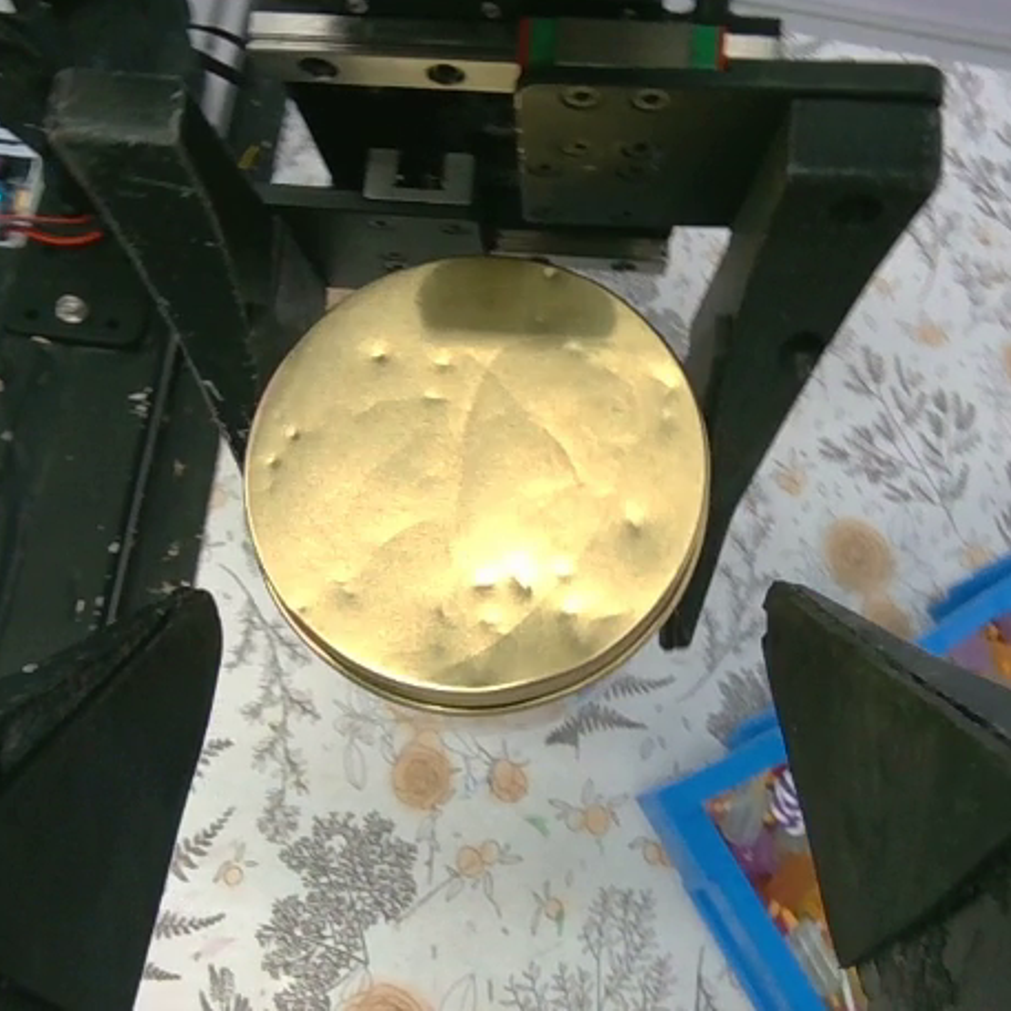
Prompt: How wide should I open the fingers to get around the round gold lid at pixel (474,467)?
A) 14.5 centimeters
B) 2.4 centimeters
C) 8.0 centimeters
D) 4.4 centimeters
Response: C

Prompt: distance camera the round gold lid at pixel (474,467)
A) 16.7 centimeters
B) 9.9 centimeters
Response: A

